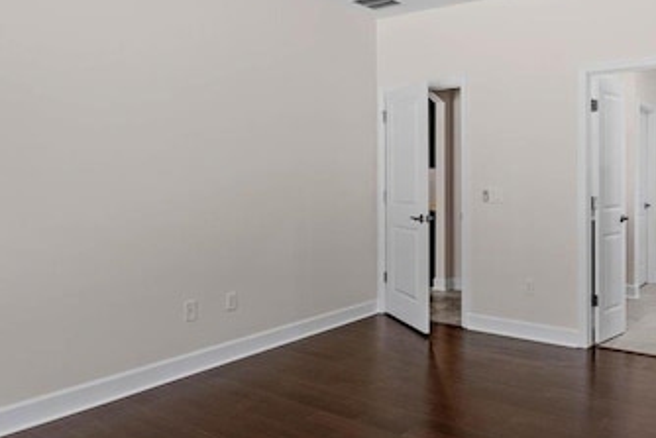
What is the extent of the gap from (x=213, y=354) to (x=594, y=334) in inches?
114

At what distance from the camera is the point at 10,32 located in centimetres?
346

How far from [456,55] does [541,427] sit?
3.21m

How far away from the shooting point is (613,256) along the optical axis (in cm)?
454

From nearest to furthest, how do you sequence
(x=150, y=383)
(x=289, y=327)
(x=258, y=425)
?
(x=258, y=425) → (x=150, y=383) → (x=289, y=327)

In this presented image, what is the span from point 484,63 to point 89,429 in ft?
12.5

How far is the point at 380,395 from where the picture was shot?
3663 millimetres

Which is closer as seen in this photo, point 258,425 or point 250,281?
point 258,425

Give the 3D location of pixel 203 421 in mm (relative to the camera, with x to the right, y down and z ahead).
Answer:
(-657, 1122, 3520)

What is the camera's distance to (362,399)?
363cm

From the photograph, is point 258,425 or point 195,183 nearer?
point 258,425

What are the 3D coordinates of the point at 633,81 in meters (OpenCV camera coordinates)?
(3.09, -1.39, 5.26)

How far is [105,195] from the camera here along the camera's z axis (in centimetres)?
388

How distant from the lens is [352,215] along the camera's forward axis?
541 centimetres

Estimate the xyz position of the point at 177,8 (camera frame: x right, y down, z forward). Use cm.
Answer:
(-100, -146, 412)

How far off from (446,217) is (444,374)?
300 centimetres

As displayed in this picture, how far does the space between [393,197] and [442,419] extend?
2560 mm

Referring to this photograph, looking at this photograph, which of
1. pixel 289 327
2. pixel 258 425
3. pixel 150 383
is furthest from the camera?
pixel 289 327

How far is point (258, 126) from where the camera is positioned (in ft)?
15.2

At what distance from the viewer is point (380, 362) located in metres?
4.27

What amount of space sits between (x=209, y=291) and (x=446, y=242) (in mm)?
3238

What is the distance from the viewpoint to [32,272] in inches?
142

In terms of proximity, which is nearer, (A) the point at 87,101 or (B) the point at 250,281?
(A) the point at 87,101
